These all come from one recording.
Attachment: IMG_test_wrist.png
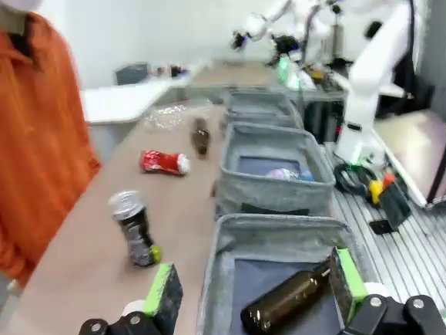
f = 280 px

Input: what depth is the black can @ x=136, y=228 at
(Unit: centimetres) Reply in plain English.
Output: Estimated at 39.2 centimetres.
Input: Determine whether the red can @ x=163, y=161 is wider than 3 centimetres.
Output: Yep.
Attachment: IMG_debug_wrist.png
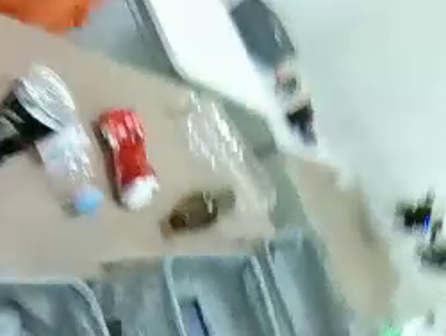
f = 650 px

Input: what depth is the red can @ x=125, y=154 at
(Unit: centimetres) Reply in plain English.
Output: Roughly 78.8 centimetres.
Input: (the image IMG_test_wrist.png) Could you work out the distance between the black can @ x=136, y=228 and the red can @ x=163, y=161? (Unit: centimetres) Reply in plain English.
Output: Around 30.7 centimetres, point to point.
